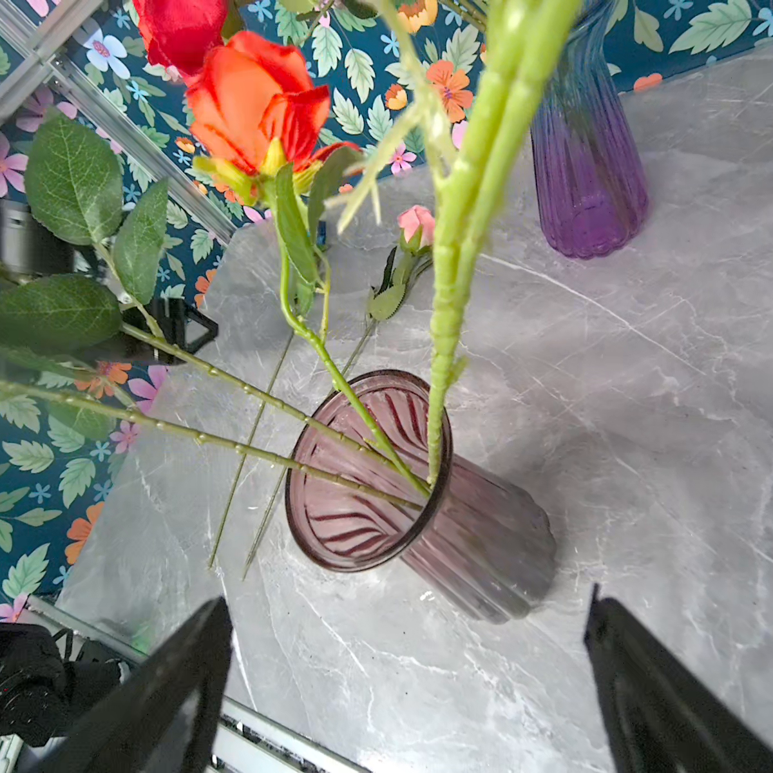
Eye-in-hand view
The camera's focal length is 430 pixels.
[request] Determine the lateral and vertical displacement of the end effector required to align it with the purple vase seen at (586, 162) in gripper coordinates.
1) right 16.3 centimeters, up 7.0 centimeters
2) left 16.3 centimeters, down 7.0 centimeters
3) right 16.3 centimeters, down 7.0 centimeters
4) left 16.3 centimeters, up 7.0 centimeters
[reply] 1
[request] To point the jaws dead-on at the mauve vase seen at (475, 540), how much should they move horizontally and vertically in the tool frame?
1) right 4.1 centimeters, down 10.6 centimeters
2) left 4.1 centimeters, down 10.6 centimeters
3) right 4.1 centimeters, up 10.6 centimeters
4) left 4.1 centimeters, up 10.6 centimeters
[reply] 1
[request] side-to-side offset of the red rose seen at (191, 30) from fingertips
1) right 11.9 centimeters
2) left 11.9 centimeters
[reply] 2
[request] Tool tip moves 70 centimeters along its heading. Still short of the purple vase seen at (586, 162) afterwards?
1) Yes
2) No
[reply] 2
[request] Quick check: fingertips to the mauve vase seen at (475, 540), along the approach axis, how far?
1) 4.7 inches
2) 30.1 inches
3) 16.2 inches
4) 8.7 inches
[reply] 1
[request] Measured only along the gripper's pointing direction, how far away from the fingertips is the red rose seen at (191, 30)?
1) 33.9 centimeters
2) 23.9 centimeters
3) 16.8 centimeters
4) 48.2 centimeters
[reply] 2
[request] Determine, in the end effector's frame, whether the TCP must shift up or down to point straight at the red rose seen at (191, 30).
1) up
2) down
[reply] 1
